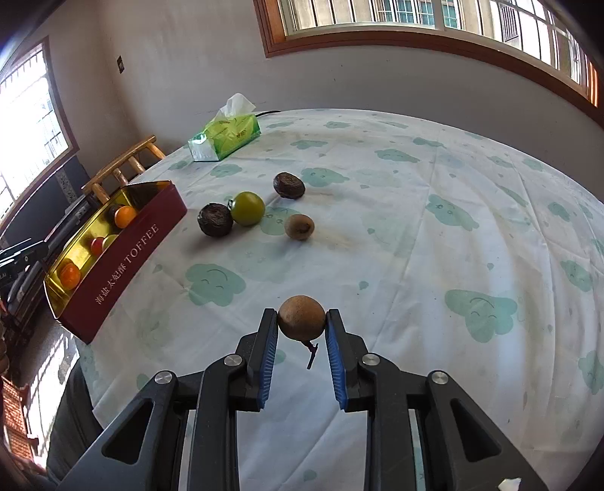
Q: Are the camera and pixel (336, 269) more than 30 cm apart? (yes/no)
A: no
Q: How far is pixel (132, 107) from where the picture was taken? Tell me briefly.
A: Approximately 156.7 cm.
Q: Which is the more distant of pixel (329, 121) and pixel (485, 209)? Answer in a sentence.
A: Pixel (329, 121), it's more distant.
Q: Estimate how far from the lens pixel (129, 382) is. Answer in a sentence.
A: I'd estimate 13.7 cm.
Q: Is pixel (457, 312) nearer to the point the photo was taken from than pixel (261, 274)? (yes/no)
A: yes
